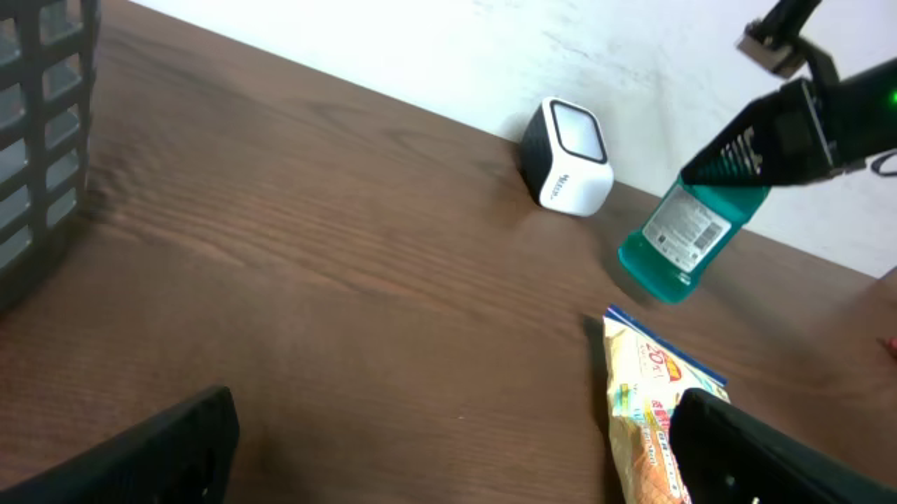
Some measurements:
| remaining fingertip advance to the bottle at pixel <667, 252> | 29.4 cm |
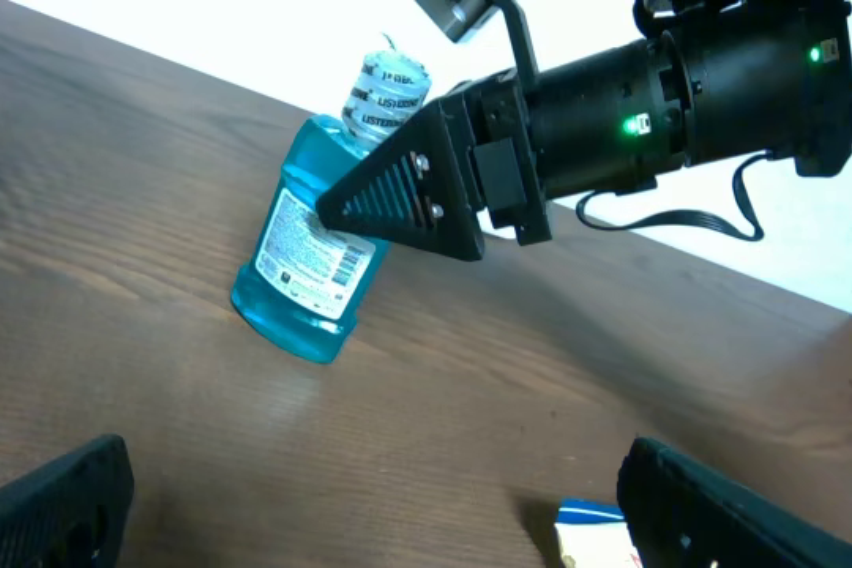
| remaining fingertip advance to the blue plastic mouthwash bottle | 17.9 cm |
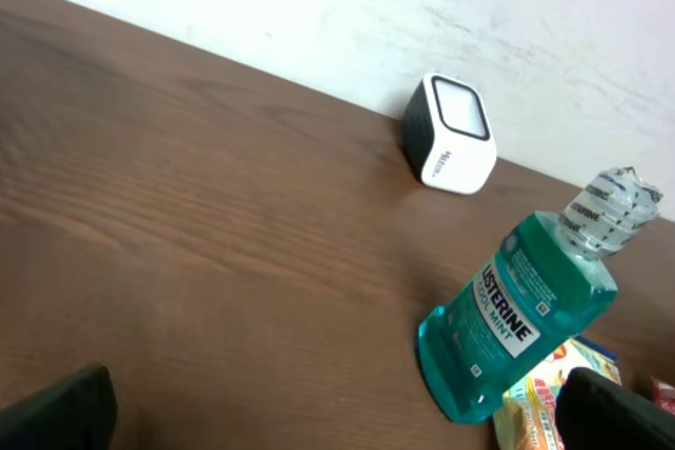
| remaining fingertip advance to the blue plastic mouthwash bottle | 13.3 cm |
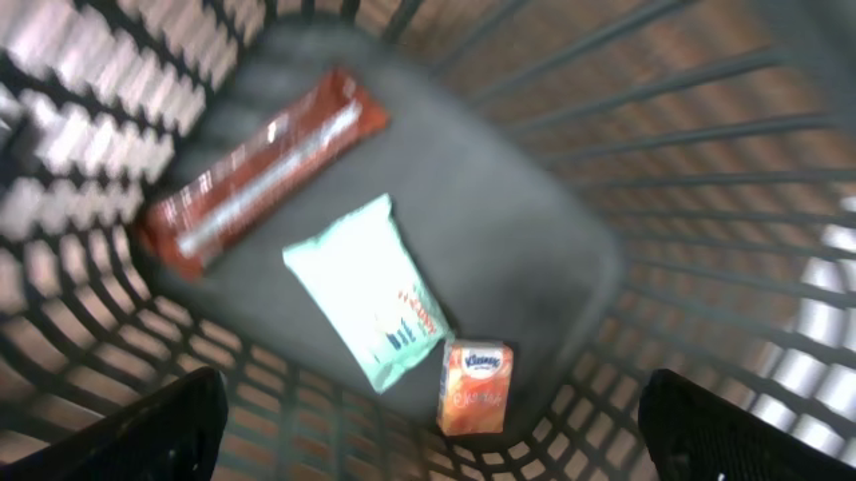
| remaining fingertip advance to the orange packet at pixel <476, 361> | 20.0 cm |
